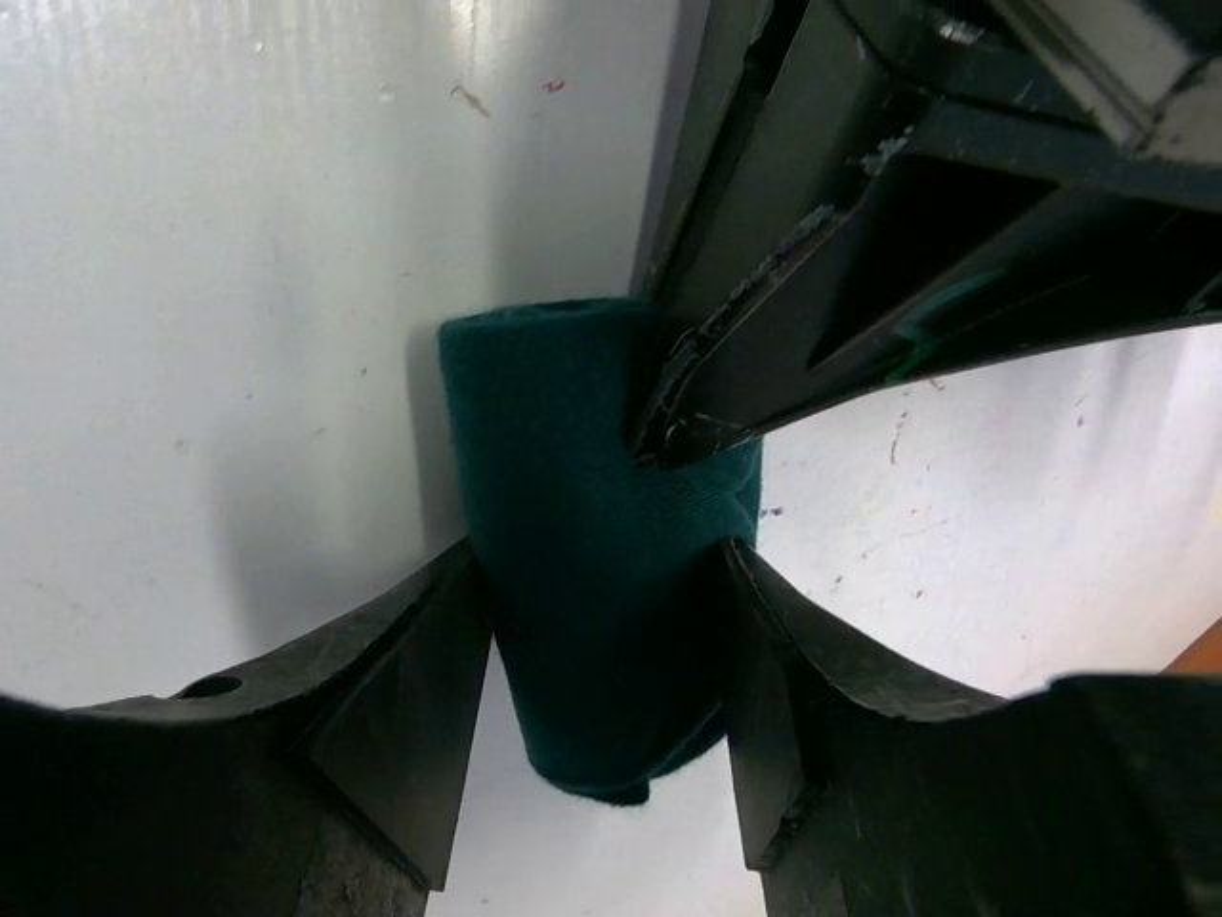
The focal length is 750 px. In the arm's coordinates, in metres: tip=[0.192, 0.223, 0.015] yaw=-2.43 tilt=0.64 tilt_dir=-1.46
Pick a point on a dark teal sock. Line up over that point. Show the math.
Dark teal sock: pixel (575, 554)
Spot straight below the gripper: (599, 547)
Gap right in the image ≈ -0.010 m
Gap up in the image ≈ 0.008 m
Image right, in the arm's axes = (cos(yaw), sin(yaw)) = (cos(-2.43), sin(-2.43)) = (-0.757, -0.653)
Image up, in the arm's axes = (-sin(yaw), cos(yaw)) = (0.653, -0.757)
Move = gap right * image right + gap up * image up = -0.010 * (-0.757, -0.653) + 0.008 * (0.653, -0.757) = (0.013, 0.000) m
Target = tip + move = (0.192, 0.223) + (0.013, 0.000) = (0.205, 0.223) m
Length of the move = sqrt(0.013^2 + 0.000^2) = 0.013 m
Lined up already (within 0.02 m)? 0.013 < 0.02, so yes
